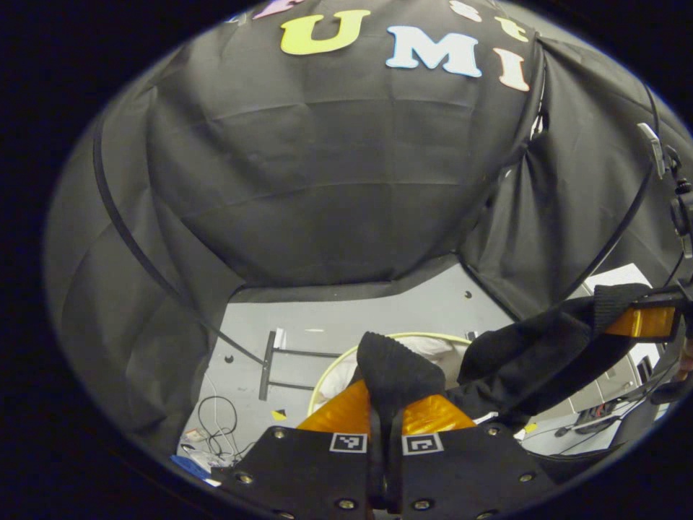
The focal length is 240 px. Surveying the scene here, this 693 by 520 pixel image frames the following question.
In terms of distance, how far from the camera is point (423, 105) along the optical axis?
1.914 feet

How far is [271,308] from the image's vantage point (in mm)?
1088

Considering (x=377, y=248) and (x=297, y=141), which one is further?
(x=377, y=248)

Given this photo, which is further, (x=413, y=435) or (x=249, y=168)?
(x=249, y=168)

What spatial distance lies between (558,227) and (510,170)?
42.7 cm

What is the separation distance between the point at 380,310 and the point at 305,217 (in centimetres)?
58.3

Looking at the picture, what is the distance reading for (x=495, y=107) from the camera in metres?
0.559

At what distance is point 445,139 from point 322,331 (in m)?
1.020

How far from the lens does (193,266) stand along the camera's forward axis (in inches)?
32.93

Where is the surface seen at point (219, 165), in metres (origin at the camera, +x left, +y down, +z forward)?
(0.471, -0.374, 0.671)

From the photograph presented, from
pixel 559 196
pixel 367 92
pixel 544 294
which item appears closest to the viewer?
pixel 367 92

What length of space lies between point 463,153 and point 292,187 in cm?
65.6

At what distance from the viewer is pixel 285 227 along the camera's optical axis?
89.5 cm

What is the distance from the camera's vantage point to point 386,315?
102.3 centimetres

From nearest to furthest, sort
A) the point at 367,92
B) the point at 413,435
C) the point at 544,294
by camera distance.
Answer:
the point at 413,435
the point at 367,92
the point at 544,294

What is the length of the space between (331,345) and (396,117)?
40.20 inches

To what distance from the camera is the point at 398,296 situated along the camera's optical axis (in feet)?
3.622

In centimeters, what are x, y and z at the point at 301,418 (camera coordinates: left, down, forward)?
(20.5, 67.3, 67.1)

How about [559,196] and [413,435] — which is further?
[559,196]

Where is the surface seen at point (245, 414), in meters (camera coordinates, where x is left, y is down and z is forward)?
(0.449, 0.696, 0.668)

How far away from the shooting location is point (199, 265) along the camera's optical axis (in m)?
0.867

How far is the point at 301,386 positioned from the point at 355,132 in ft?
3.485

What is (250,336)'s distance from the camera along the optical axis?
96.9 cm
